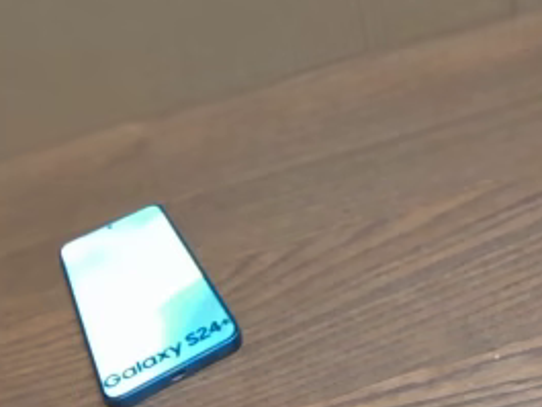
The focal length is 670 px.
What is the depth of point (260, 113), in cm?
57.7
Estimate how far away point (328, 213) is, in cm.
42.5
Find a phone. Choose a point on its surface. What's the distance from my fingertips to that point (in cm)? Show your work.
Where the fingertips would meet: pixel (263, 391), depth ≈ 9.5 cm
Phone: pixel (160, 330), depth ≈ 35.5 cm
Forward = object depth - fingertip depth = 35.5 - 9.5 = 26.0 cm
Right of the fingertips ≈ -5.7 cm
Down from the fingertips ≈ 5.9 cm
Straight-line distance = √(forward² + right² + down²) = √(26.0² + (-5.7)² + 5.9²) = 27.3 cm
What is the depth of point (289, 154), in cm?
50.2
